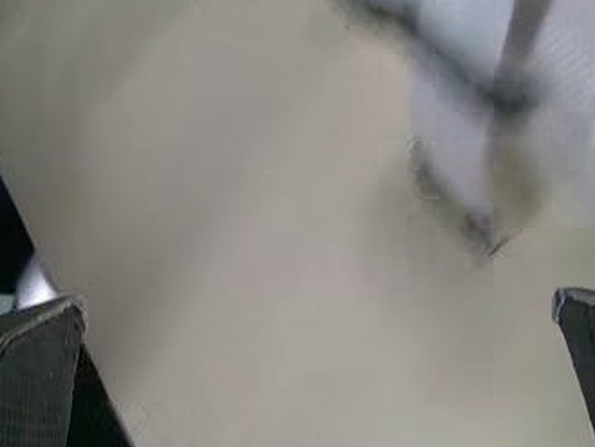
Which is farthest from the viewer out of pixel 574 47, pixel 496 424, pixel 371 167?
pixel 371 167

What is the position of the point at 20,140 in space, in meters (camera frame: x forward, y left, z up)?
(0.288, 0.113, 0.034)

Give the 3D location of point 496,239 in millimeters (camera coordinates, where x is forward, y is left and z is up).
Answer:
(163, -46, -4)

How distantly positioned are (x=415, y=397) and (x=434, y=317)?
0.064ft

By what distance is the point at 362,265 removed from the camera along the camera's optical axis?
0.18 m

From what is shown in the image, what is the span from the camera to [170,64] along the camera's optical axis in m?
0.24

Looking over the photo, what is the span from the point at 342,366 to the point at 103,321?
9.5cm

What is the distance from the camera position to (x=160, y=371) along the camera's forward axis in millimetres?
214

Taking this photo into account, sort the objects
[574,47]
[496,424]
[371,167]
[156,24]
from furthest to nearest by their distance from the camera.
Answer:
1. [156,24]
2. [371,167]
3. [496,424]
4. [574,47]

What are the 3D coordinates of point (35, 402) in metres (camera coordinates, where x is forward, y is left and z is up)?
(0.082, 0.031, -0.021)

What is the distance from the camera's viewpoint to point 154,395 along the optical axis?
0.701ft

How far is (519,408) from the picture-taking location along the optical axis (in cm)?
15.2

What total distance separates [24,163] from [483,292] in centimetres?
19.8

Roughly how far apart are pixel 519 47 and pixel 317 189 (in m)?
0.09

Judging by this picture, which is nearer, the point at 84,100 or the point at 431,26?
the point at 431,26

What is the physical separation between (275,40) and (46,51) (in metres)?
0.12

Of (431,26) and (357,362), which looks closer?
(431,26)

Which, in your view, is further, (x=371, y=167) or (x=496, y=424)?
(x=371, y=167)

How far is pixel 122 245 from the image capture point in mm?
237

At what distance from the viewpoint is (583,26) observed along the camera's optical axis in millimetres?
109

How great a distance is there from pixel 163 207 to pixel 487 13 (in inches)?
5.34

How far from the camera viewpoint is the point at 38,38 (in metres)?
0.29

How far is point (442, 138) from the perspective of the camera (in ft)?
0.53
